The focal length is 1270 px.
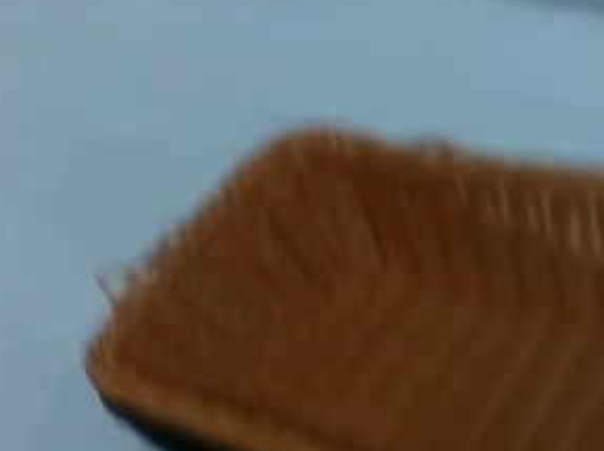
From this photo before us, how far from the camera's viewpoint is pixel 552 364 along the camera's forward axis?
26.71 inches

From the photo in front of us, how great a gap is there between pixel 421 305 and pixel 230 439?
0.18 m

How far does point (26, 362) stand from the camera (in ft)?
2.66

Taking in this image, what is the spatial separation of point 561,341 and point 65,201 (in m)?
0.39

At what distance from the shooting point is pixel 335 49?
0.97m

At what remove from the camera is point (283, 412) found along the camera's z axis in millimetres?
700

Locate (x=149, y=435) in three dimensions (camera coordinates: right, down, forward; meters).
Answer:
(-0.077, 0.107, 0.651)

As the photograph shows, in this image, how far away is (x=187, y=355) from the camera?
0.69 m

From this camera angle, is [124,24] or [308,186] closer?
[308,186]

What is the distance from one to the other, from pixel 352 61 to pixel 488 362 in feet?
1.11

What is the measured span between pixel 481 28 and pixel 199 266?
36.6 cm

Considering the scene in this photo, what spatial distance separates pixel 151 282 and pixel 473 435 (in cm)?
18.8

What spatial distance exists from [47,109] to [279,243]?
32.8 centimetres

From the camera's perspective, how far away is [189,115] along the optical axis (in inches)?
37.45

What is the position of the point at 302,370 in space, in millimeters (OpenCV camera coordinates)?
(0, 82, 718)

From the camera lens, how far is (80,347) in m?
0.81

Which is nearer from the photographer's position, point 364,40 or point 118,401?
point 118,401

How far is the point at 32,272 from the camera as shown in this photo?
86.5 cm

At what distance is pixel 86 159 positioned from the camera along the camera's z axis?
93.7cm

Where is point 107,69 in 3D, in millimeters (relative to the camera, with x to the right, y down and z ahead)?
(-148, -119, 1006)
